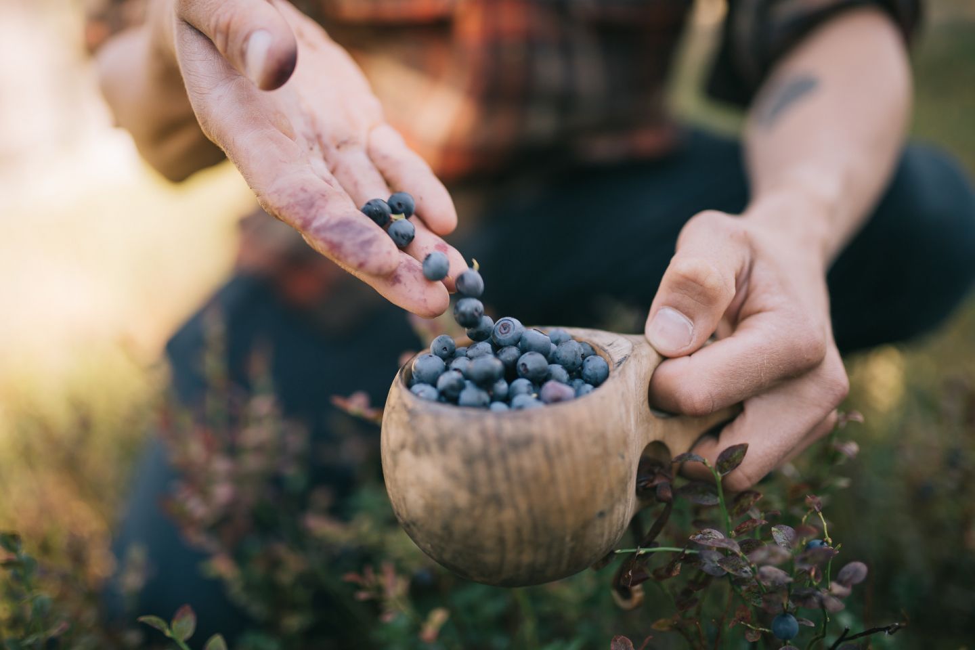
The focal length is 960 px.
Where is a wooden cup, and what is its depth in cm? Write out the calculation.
Pixel: (529, 470)
Edge pixels: (397, 514), (727, 412)
Span in pixels = √((727 - 397)² + (514 - 412)²) = 345 px
Real span ≈ 11.7 cm
Depth = focal length · real span / span in pixels = 960 · 11.7 / 345 = 32.6 cm
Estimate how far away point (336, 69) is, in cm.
46.0
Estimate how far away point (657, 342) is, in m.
0.39
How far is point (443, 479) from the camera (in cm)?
32.2
